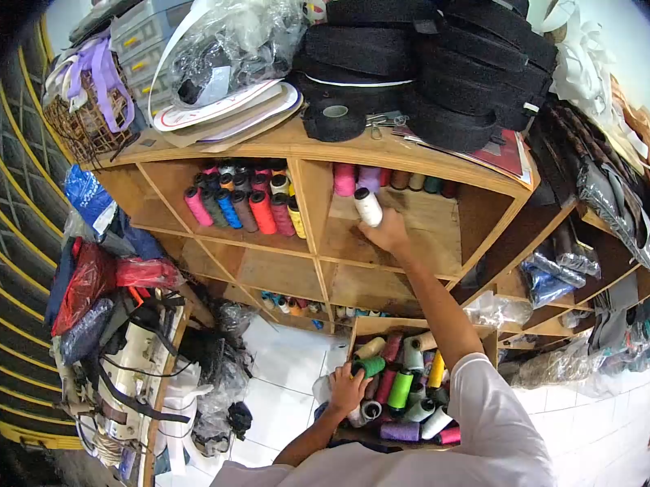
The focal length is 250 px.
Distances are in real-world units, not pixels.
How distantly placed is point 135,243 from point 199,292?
57.5 cm

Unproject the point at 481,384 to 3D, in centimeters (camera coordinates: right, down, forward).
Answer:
(19.6, 17.7, 23.3)

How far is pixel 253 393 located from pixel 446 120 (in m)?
1.60

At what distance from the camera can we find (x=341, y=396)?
52.8cm

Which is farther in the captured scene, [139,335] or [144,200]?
[144,200]

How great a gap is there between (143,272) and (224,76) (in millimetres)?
824

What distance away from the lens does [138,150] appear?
14.66 inches

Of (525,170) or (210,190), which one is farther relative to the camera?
(210,190)

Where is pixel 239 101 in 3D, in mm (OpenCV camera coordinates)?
(-111, -181, 269)

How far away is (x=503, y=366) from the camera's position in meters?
1.10

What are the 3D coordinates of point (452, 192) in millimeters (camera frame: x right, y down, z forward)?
(326, -136, 578)

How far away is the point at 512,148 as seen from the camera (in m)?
0.26

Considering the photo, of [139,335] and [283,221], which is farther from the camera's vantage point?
[139,335]

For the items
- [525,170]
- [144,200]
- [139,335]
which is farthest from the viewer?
[144,200]

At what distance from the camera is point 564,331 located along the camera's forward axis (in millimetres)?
642

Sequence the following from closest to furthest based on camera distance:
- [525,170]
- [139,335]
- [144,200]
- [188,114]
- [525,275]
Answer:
[525,170] < [188,114] < [525,275] < [139,335] < [144,200]

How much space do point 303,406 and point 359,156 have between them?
1442 millimetres

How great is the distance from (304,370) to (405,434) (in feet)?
3.17

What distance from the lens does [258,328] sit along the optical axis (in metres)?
1.52

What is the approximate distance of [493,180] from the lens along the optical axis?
0.868 feet

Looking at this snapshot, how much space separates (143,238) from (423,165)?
3.028 ft

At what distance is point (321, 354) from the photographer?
4.593ft

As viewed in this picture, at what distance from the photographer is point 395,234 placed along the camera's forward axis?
492 millimetres
